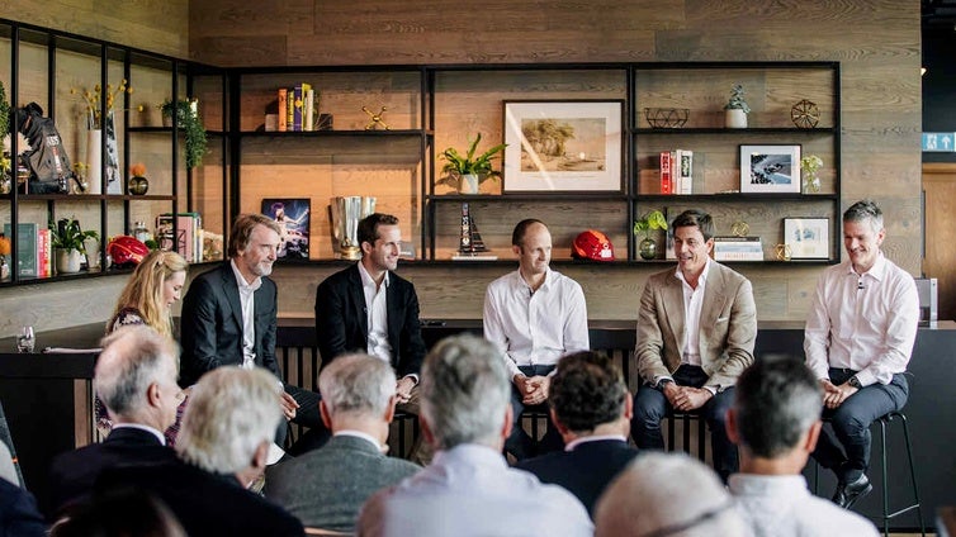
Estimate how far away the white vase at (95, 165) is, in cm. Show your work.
Edge pixels: (94, 129), (94, 194)
Physical size ≈ 34.9 cm
Size in pixels = 194 - 129 = 65 px
Focal length ≈ 1190 px
Distance = focal length · physical size / size in pixels = 1190 · 34.9 / 65 = 638.9 cm
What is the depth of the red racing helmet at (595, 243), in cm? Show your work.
Edge pixels: (571, 245), (613, 245)
Physical size ≈ 26.0 cm
Size in pixels = 613 - 571 = 42 px
Distance = focal length · physical size / size in pixels = 1190 · 26.0 / 42 = 736.7 cm
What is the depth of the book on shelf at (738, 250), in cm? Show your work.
Edge pixels: (713, 250), (763, 249)
Physical size ≈ 31.4 cm
Size in pixels = √((763 - 713)² + (250 - 249)²) = 50 px
Distance = focal length · physical size / size in pixels = 1190 · 31.4 / 50 = 747.3 cm
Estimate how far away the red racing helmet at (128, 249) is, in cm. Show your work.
Edge pixels: (106, 250), (149, 250)
Physical size ≈ 23.7 cm
Size in pixels = 149 - 106 = 43 px
Distance = focal length · physical size / size in pixels = 1190 · 23.7 / 43 = 655.9 cm
